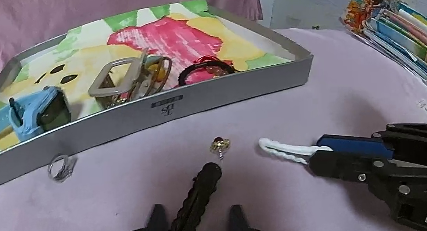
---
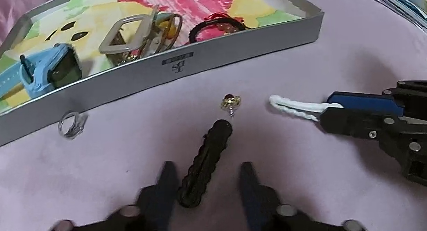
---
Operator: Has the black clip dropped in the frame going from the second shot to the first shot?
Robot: Yes.
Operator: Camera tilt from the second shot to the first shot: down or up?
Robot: Up.
